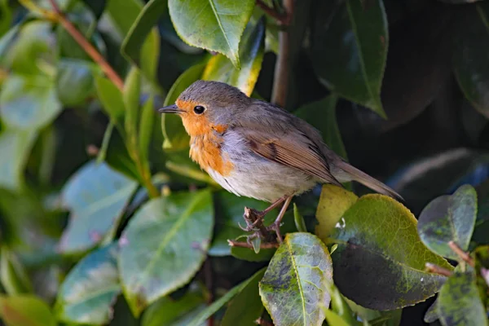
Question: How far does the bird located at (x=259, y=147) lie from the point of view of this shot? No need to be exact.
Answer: 52 cm

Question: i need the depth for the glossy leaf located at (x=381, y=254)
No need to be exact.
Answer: 42 cm

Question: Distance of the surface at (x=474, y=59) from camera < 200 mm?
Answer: no

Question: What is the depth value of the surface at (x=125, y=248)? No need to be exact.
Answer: 52 cm

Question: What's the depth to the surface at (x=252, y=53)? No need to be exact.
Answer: 48 cm

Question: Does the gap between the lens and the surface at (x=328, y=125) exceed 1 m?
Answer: no

